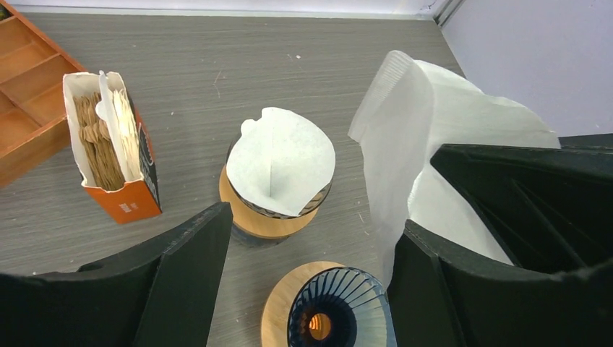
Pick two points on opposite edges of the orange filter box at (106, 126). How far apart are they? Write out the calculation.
True size ≈ 17.7 cm
Edges: (93, 73), (130, 221)
Size in pixels = √((130 − 93)² + (221 − 73)²) = 153 px
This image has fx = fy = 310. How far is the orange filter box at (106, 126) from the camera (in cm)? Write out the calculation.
Distance = focal length × true size ÷ size in pixels = 310 × 17.7 ÷ 153 = 35.9 cm
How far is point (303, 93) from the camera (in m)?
0.571
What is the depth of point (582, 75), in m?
0.553
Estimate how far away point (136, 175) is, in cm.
32.0
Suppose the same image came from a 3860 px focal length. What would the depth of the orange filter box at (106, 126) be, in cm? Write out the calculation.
Distance = focal length × true size ÷ size in pixels = 3860 × 17.7 ÷ 153 = 446.5 cm
